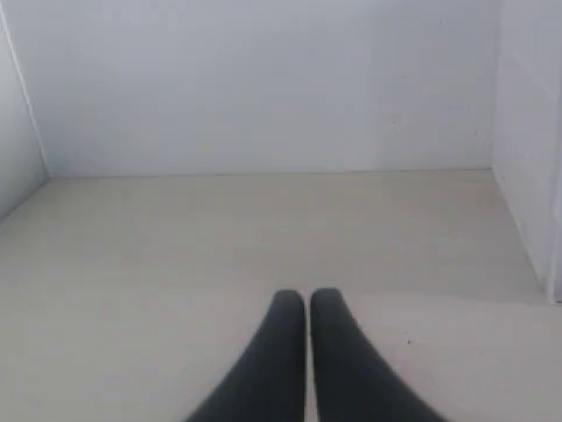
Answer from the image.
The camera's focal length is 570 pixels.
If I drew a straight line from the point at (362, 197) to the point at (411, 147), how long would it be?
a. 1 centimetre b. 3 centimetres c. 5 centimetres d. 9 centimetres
d.
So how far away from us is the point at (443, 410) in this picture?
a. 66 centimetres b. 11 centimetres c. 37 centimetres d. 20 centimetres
c.
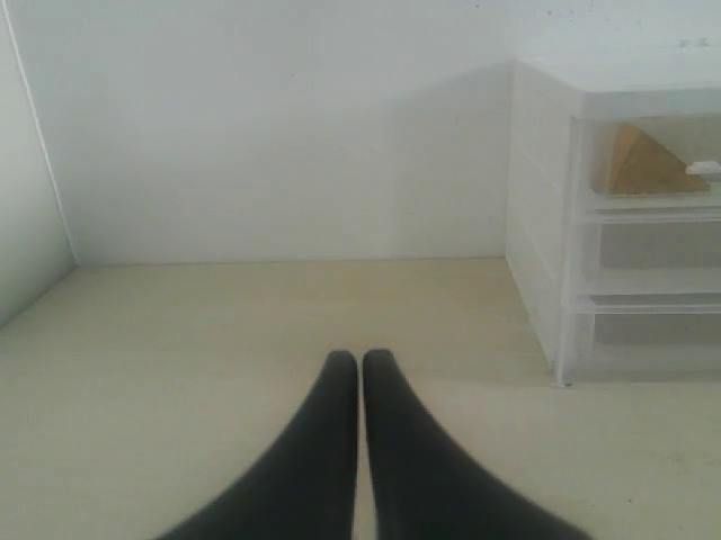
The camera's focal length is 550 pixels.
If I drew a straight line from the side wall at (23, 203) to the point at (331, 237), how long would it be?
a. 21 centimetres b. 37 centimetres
b.
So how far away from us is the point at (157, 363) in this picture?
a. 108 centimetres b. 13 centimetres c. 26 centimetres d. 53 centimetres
d.
